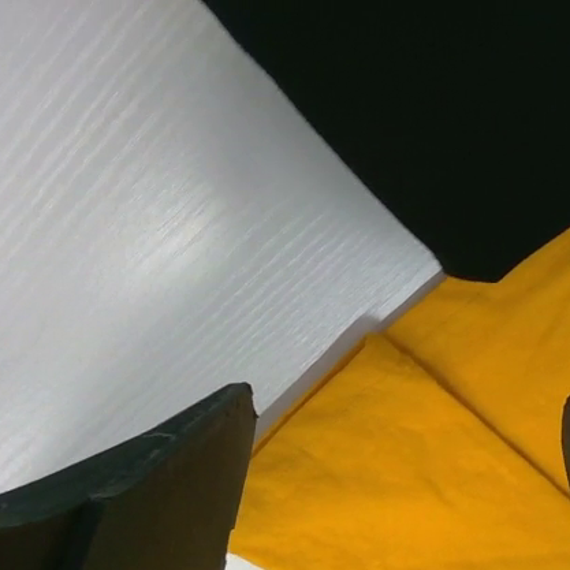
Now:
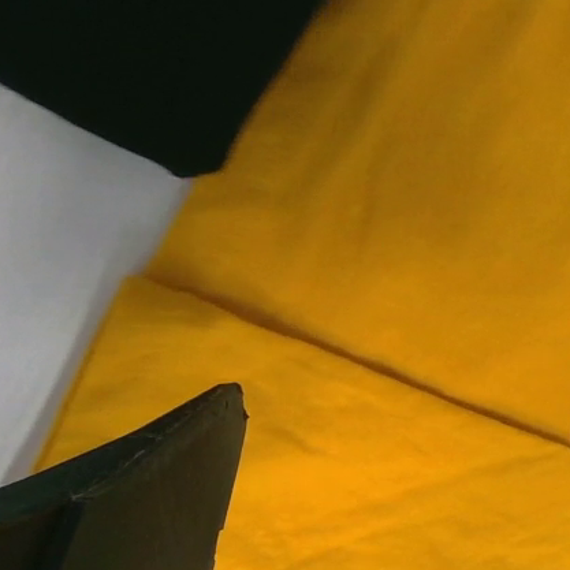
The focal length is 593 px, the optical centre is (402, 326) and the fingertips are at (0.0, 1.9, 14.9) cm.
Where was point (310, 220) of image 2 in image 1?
[508, 325]
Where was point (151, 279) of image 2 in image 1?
[385, 337]
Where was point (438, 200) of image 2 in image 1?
out of view
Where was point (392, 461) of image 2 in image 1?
[500, 529]
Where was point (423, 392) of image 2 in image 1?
[543, 478]
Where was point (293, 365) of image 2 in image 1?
[458, 429]
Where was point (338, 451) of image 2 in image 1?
[464, 509]
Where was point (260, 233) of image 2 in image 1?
[470, 324]
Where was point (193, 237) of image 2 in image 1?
[425, 315]
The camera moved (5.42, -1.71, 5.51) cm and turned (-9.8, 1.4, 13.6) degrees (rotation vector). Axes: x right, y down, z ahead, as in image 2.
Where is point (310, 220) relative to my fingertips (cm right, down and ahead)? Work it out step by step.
In image 1: (508, 325)
Lens distortion: small
Without the rotation = (508, 325) rotated by (9.8, -1.4, -13.6) degrees = (480, 200)
Parallax in x = 480 - 310 = 170 px
Pixels from centre = 480 - 402 = 78 px
Depth = (focal length * move right - pixels from centre * move ahead) / parallax = (593 * 5.42 - 78 * 5.51) / 170 = (3214.06 - 429.78) / 170 = 2784.28 / 170 = 16.4 cm
Right of the camera = (x - centre x) * depth / focal length = (310 - 402) * 16.4 / 593 = -2.5 cm
Down from the camera = (y - centre y) * depth / focal length = (220 - 326) * 16.4 / 593 = -2.9 cm
Offset = (right, down, depth) - fingertips = (-2.5, -2.9, 16.4) - (0.0, 1.9, 14.9) = (-2.5, -4.8, 1.5) cm
Would closing now pinch that exact spot? no
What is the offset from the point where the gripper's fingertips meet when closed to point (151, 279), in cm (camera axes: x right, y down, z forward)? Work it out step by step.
In image 1: (385, 337)
Lens distortion: small
Without the rotation = (385, 337) rotated by (9.8, -1.4, -13.6) degrees = (361, 241)
Parallax in x = 361 - 151 = 210 px
Pixels from centre = 361 - 402 = -41 px
Depth = (focal length * move right - pixels from centre * move ahead) / parallax = (593 * 5.42 - (-41) * 5.51) / 210 = (3214.06 - (-225.91)) / 210 = 3439.97 / 210 = 16.4 cm
Right of the camera = (x - centre x) * depth / focal length = (151 - 402) * 16.4 / 593 = -6.9 cm
Down from the camera = (y - centre y) * depth / focal length = (279 - 326) * 16.4 / 593 = -1.3 cm
Offset = (right, down, depth) - fingertips = (-6.9, -1.3, 16.4) - (0.0, 1.9, 14.9) = (-6.9, -3.2, 1.5) cm
Would closing now pinch that exact spot? no
